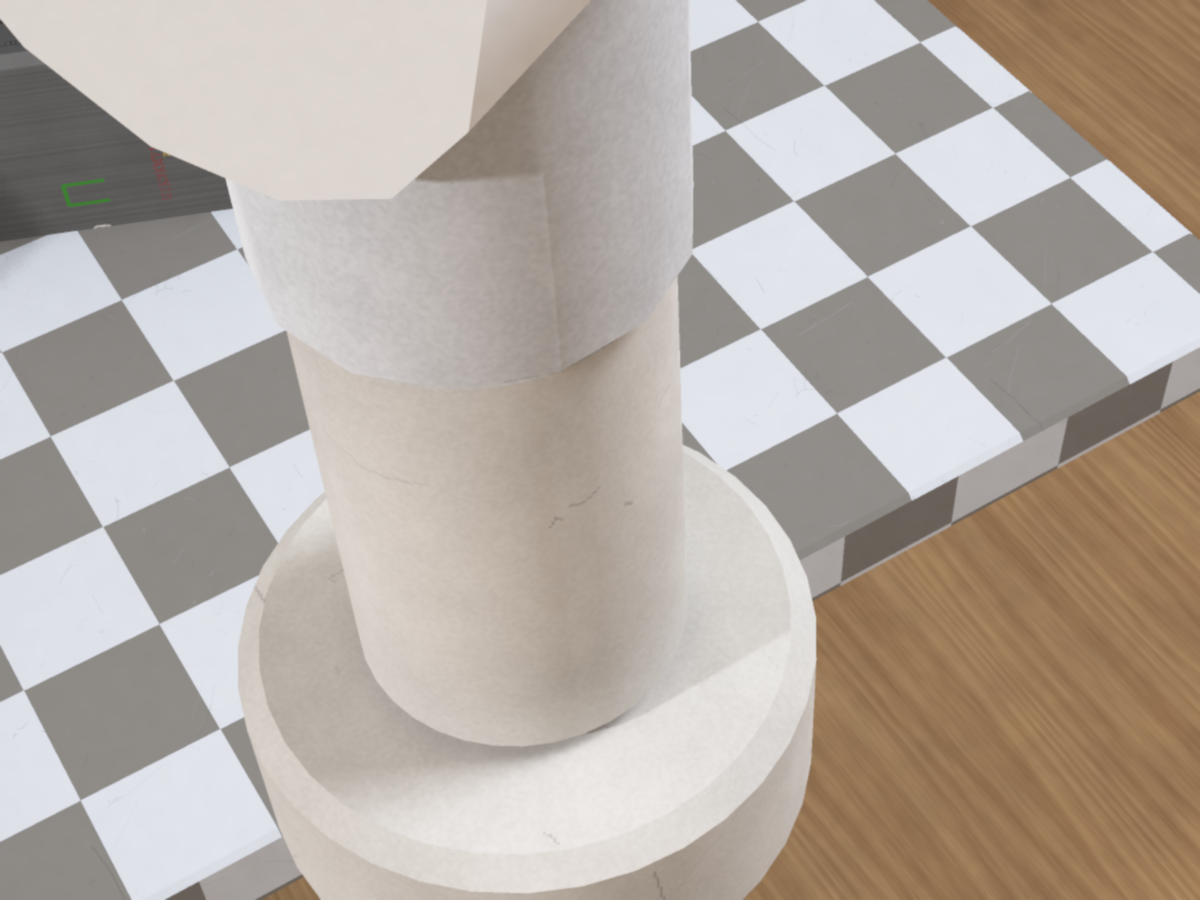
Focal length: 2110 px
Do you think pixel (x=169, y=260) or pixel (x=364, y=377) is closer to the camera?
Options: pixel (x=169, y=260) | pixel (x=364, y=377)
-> pixel (x=364, y=377)
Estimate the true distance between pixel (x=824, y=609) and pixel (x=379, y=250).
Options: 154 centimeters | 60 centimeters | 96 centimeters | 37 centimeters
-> 154 centimeters
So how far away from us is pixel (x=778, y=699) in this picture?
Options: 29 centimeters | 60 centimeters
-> 29 centimeters
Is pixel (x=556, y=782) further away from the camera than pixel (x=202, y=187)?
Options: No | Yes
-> No
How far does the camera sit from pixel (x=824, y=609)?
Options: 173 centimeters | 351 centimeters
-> 173 centimeters
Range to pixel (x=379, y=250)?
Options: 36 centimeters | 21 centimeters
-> 21 centimeters
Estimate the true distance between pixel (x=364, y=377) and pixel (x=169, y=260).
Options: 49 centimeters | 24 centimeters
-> 49 centimeters
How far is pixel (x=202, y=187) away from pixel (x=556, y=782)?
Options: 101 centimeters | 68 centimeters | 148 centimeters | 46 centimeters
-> 46 centimeters
